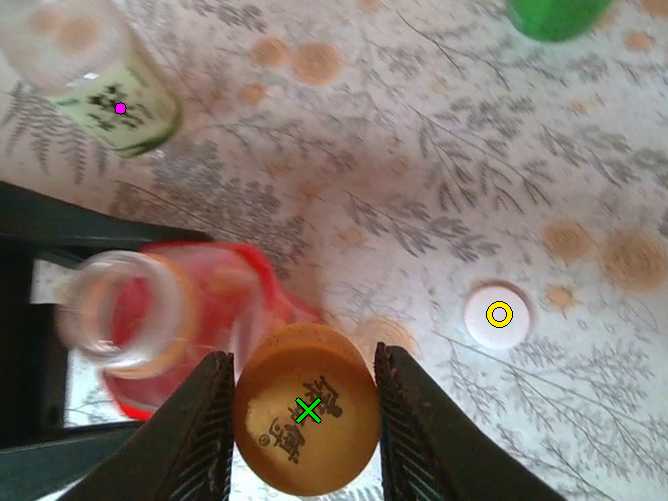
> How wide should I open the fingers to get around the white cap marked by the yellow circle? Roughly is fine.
4cm
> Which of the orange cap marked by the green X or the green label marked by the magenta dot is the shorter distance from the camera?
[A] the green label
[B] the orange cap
[B] the orange cap
